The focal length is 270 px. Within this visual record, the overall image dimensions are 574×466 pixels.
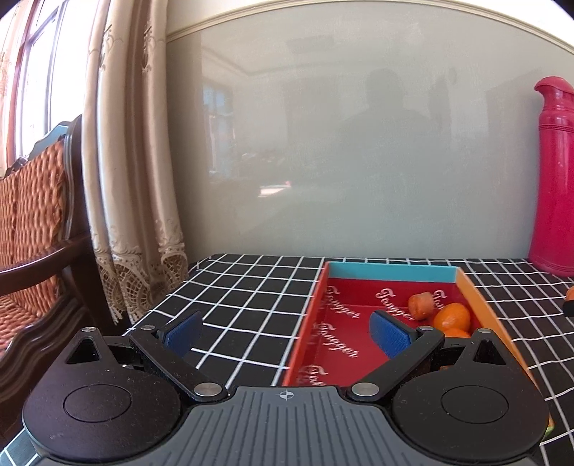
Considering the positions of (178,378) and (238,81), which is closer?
(178,378)

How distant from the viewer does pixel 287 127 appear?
0.477 meters

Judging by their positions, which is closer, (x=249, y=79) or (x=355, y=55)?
(x=355, y=55)

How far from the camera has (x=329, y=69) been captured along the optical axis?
420mm

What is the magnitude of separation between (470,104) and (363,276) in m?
0.407

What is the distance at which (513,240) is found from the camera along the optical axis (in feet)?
1.363

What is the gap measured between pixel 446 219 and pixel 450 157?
0.392 feet

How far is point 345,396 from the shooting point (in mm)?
60

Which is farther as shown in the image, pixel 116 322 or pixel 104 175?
pixel 116 322

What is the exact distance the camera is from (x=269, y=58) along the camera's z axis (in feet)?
1.434

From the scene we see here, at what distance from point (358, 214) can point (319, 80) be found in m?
0.271

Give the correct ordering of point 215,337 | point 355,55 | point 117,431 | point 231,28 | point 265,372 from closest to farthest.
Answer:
1. point 117,431
2. point 265,372
3. point 215,337
4. point 355,55
5. point 231,28

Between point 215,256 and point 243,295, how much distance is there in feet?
0.571

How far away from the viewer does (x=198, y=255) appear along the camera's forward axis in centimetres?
61.6

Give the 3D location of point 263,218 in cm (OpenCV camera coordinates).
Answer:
(-4.8, -6.0, 54.7)

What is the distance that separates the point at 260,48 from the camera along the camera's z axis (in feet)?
1.420

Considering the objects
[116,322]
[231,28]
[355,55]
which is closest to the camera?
[355,55]

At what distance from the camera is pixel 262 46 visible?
16.95 inches

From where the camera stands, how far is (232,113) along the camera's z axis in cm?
49.3

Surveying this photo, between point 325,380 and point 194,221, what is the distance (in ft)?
1.600

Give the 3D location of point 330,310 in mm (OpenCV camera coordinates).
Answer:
(52, 75, 312)

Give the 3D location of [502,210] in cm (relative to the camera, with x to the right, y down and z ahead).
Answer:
(43.5, -7.5, 40.9)

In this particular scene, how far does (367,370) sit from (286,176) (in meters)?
0.392
